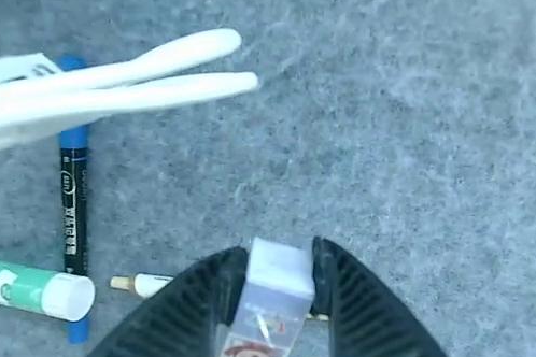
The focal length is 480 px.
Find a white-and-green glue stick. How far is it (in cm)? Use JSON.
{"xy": [52, 294], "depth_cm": 21.9}
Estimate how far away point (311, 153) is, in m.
0.216
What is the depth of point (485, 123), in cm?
20.3
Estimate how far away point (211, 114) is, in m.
0.219
